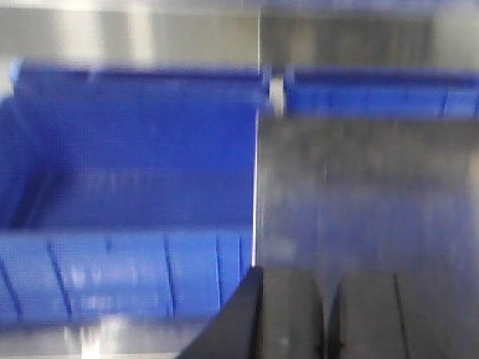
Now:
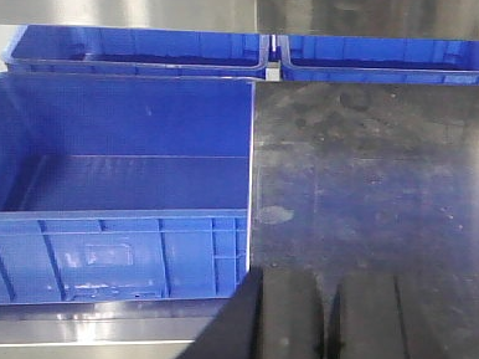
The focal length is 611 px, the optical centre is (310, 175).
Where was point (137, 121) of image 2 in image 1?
[142, 137]
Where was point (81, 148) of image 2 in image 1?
[86, 166]
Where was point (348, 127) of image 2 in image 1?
[350, 156]
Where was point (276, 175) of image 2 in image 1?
[279, 206]
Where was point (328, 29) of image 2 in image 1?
[330, 59]
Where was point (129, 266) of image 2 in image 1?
[135, 284]
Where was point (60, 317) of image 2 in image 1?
[66, 333]
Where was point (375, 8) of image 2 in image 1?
[377, 38]
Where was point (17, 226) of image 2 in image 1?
[24, 243]
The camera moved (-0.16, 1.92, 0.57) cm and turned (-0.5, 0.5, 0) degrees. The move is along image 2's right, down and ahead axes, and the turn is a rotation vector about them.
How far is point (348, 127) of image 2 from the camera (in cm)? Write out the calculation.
Match in image 1: (350, 156)
Lens distortion: small
Without the rotation = (350, 156) rotated by (0.5, -0.5, 0) degrees = (345, 151)
Parallax in y = 151 − 127 = 24 px
Pixels from centre = 151 − 175 = -24 px
Depth = (focal length × move down − pixels from centre × move ahead) / parallax = (611 × 1.92 − (-24) × 0.57) / 24 = (1173.12 − (-13.68)) / 24 = 1186.8 / 24 = 49.4 cm
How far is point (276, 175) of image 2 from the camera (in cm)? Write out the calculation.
Match in image 1: (279, 206)
Lens distortion: small
Without the rotation = (279, 206) rotated by (0.5, -0.5, 0) degrees = (274, 201)
Parallax in y = 201 − 175 = 26 px
Pixels from centre = 201 − 175 = 26 px
Depth = (focal length × move down − pixels from centre × move ahead) / parallax = (611 × 1.92 − 26 × 0.57) / 26 = (1173.12 − 14.82) / 26 = 1158.3 / 26 = 44.5 cm
